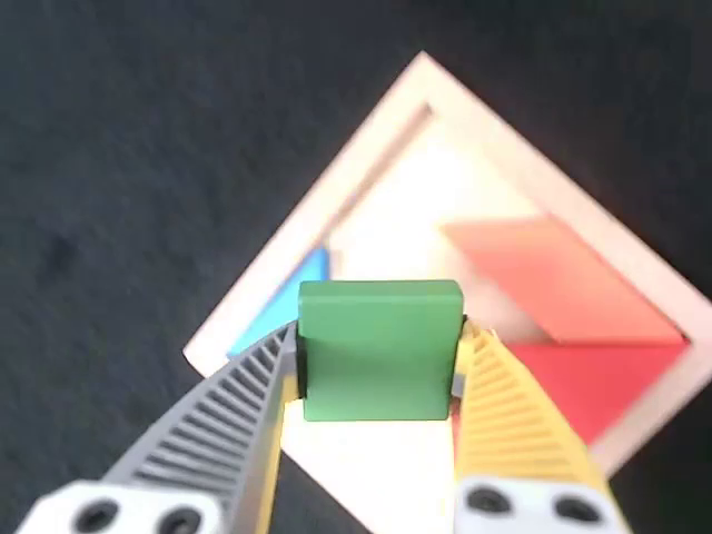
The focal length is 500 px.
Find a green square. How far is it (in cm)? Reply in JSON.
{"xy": [379, 338], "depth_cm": 11.7}
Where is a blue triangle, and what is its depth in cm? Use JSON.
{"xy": [280, 310], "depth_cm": 15.9}
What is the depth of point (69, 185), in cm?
17.4
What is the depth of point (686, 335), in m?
0.14
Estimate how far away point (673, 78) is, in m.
0.14
